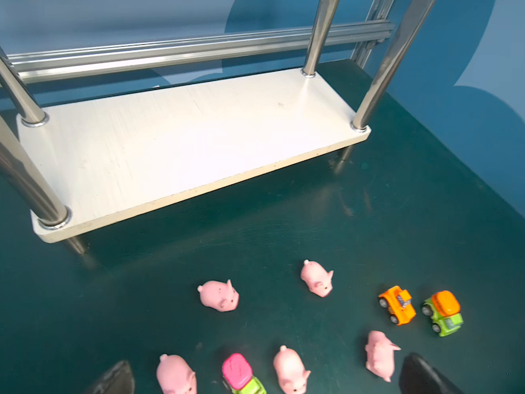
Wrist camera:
The horizontal direction the pink pig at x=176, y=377 must move in the image to reach the orange car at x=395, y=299 is right.
the on-screen vertical direction for getting the orange car to the pink pig is down
